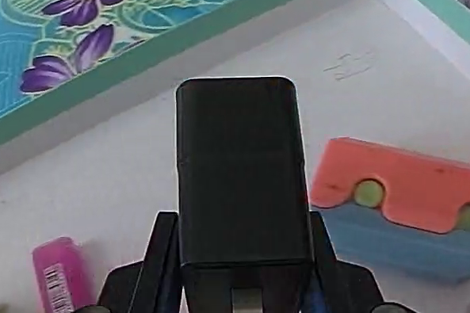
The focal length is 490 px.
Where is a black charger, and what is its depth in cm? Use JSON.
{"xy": [246, 249], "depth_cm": 9.1}
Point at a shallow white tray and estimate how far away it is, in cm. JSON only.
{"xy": [383, 59], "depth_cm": 21.7}
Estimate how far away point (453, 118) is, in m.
0.190
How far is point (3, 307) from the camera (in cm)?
17.5
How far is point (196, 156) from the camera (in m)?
0.104
